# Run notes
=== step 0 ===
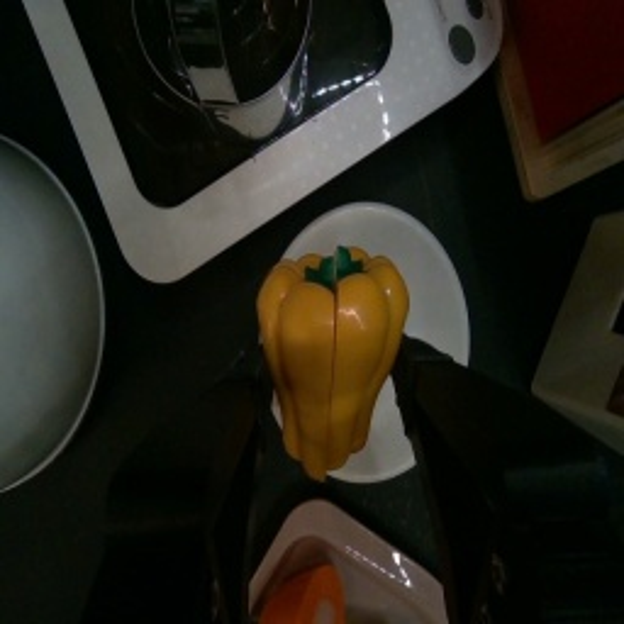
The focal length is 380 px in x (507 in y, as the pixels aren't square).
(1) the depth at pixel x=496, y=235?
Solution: 18.9 cm
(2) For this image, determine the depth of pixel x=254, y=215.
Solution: 15.7 cm
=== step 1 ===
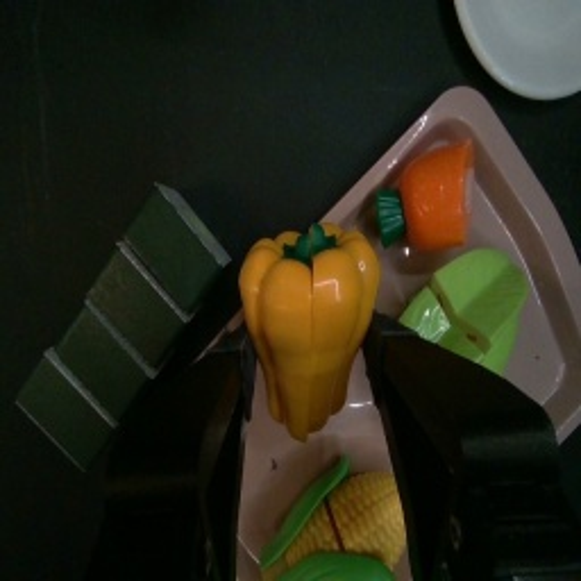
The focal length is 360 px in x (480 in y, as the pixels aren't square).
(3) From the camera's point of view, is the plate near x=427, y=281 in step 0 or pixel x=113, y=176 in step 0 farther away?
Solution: the plate near x=427, y=281 in step 0
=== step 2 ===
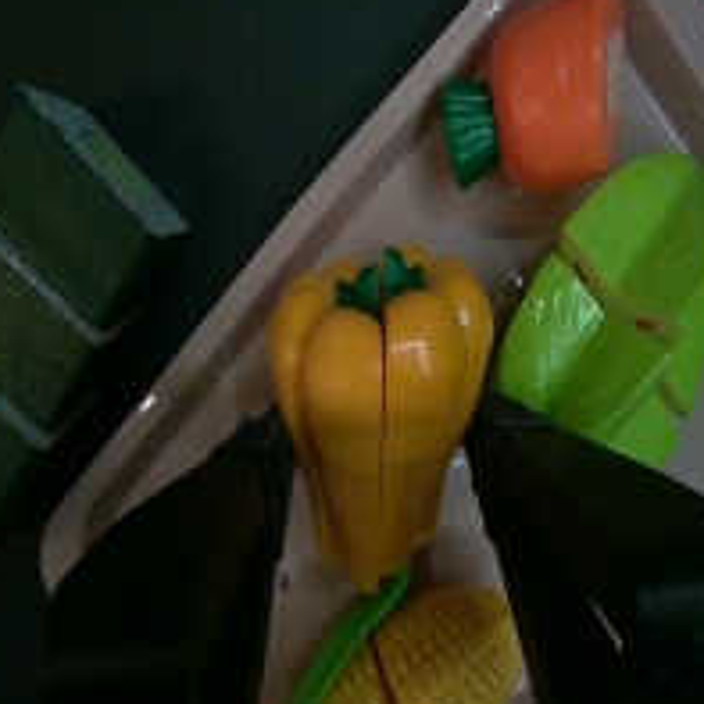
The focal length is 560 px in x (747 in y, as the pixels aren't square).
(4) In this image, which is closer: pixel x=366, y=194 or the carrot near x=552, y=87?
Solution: the carrot near x=552, y=87
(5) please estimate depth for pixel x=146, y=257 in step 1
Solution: 13.4 cm
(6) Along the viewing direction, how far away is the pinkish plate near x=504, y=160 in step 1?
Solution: 16.4 cm
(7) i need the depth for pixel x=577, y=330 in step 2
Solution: 13.0 cm
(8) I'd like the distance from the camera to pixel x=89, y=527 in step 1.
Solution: 17.1 cm
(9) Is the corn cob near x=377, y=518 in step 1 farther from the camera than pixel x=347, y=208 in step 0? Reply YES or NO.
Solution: NO
